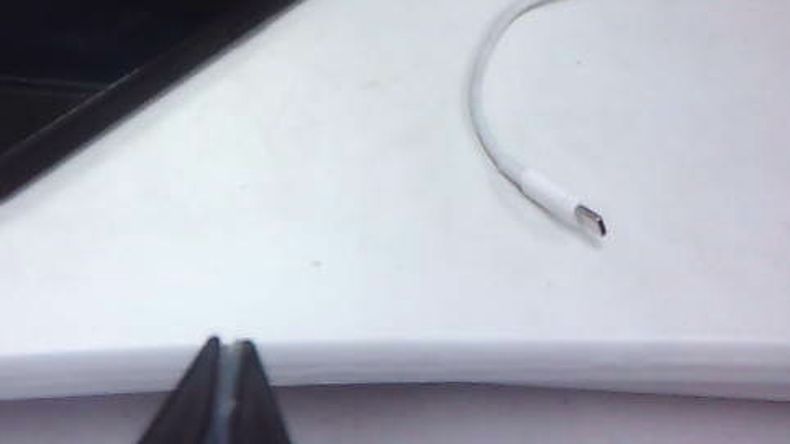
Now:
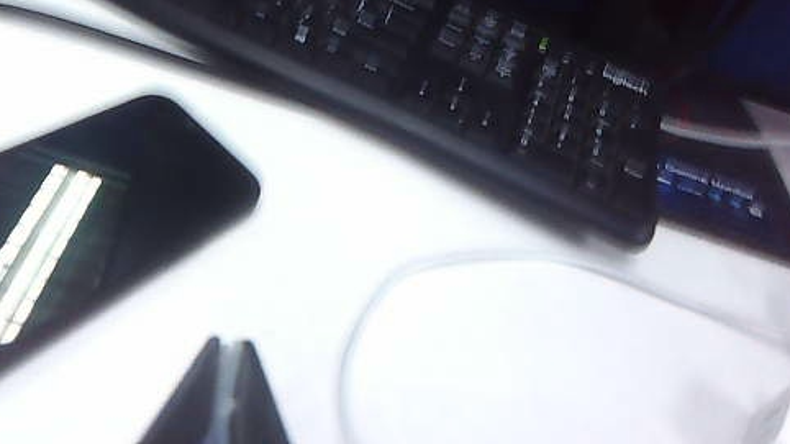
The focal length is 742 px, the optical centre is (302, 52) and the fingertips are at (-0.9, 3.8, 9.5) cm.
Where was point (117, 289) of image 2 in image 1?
[178, 67]
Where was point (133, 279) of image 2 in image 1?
[195, 56]
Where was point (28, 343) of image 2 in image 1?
[83, 126]
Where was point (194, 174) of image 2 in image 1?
out of view
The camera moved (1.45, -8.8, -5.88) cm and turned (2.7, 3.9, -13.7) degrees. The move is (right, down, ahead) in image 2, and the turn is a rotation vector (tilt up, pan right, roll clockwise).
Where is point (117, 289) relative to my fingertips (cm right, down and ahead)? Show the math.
In image 1: (178, 67)
Lens distortion: small
Corrected for the turn = (178, 67) rotated by (-2.7, -3.9, 13.7) degrees = (121, 66)
Parallax in y = 66 - 289 = -223 px
Pixels from centre = 66 - 52 = 14 px
Depth = (focal length · move down - pixels from centre · move ahead) / parallax = (742 · (-8.8) - 14 · (-5.88)) / (-223) = (-6529.6 - (-82.32)) / (-223) = -6447.28 / (-223) = 28.9 cm
Right of the camera = (x - centre x) · depth / focal length = (117 - 302) · 28.9 / 742 = -7.2 cm
Down from the camera = (y - centre y) · depth / focal length = (289 - 52) · 28.9 / 742 = 9.2 cm
Offset = (right, down, depth) - fingertips = (-7.2, 9.2, 28.9) - (-0.9, 3.8, 9.5) = (-6.3, 5.4, 19.4) cm
Would the fingertips close on that exact spot? no
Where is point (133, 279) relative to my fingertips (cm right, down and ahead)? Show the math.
In image 1: (195, 56)
Lens distortion: small
Corrected for the turn = (195, 56) rotated by (-2.7, -3.9, 13.7) degrees = (141, 59)
Parallax in y = 59 - 279 = -220 px
Pixels from centre = 59 - 52 = 7 px
Depth = (focal length · move down - pixels from centre · move ahead) / parallax = (742 · (-8.8) - 7 · (-5.88)) / (-220) = (-6529.6 - (-41.16)) / (-220) = -6488.44 / (-220) = 29.5 cm
Right of the camera = (x - centre x) · depth / focal length = (133 - 302) · 29.5 / 742 = -6.7 cm
Down from the camera = (y - centre y) · depth / focal length = (279 - 52) · 29.5 / 742 = 9.0 cm
Offset = (right, down, depth) - fingertips = (-6.7, 9.0, 29.5) - (-0.9, 3.8, 9.5) = (-5.8, 5.2, 20.0) cm
Would the fingertips close on that exact spot? no
